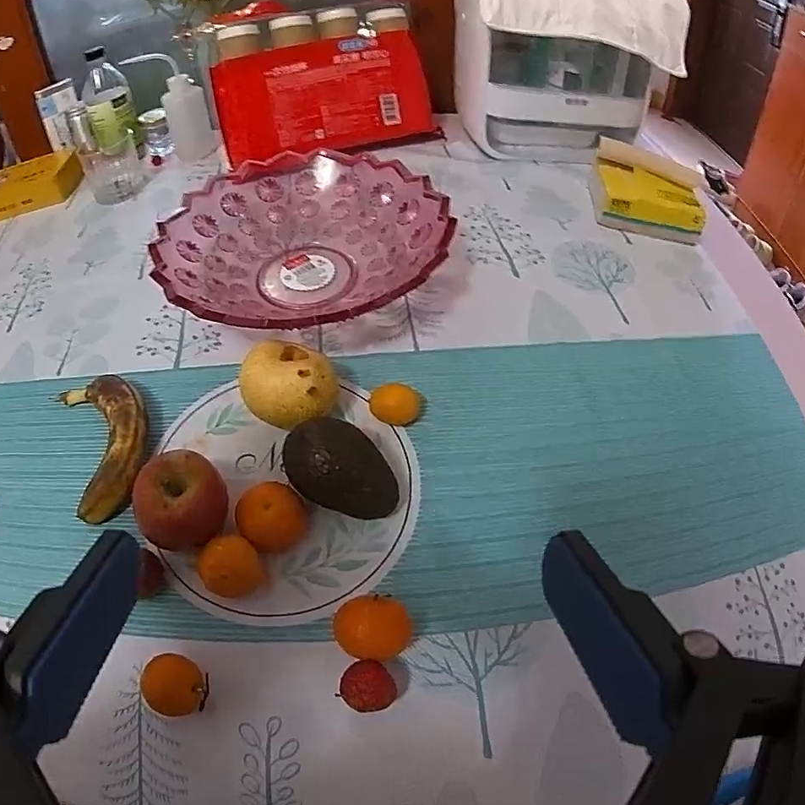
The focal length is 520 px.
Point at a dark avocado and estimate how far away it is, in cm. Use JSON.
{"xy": [340, 467], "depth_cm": 32.4}
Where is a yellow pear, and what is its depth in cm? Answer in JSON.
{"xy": [287, 380], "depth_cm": 34.9}
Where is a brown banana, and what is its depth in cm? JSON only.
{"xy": [118, 450], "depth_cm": 35.4}
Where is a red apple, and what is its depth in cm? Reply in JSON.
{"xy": [179, 497], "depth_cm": 30.0}
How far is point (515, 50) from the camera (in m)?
0.494
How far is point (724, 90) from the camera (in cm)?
201.6
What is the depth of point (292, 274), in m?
0.495
